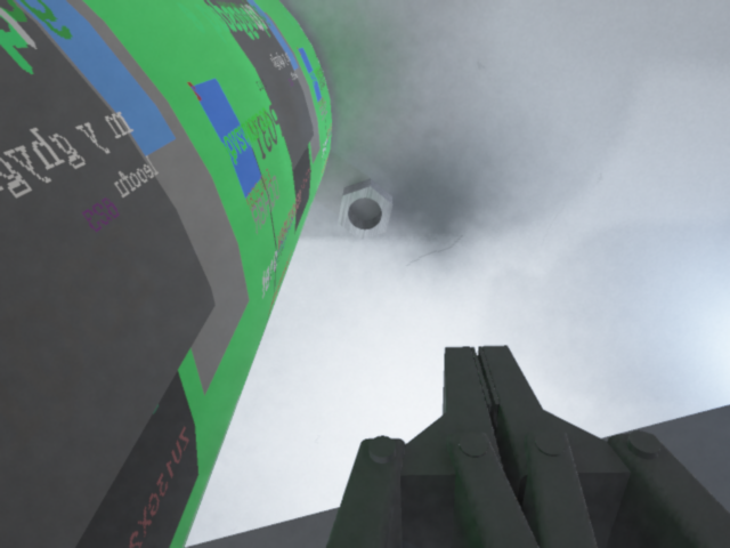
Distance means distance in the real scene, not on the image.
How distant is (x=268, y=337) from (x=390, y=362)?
0.131ft

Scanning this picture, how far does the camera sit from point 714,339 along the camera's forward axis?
14.0 centimetres

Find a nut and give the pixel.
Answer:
[363, 224]

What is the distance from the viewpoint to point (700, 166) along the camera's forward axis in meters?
0.12

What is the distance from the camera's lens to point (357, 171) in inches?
4.66

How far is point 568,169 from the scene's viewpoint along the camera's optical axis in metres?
0.12

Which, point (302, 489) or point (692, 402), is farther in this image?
point (302, 489)

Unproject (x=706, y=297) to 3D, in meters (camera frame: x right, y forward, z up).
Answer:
(0.099, 0.133, -0.007)

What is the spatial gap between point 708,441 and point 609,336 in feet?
0.21

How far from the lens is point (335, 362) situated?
0.489ft

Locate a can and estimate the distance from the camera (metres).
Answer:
(140, 249), 0.024 metres

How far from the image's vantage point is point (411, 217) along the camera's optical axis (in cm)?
12.4

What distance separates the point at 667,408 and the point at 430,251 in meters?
0.10

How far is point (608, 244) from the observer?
0.414ft

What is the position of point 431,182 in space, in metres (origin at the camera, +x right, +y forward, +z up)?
(0.017, 0.119, 0.024)

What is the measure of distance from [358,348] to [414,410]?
0.03m

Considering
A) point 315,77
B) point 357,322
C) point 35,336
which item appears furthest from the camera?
point 357,322

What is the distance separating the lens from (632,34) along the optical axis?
102 mm

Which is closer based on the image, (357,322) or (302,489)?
(357,322)
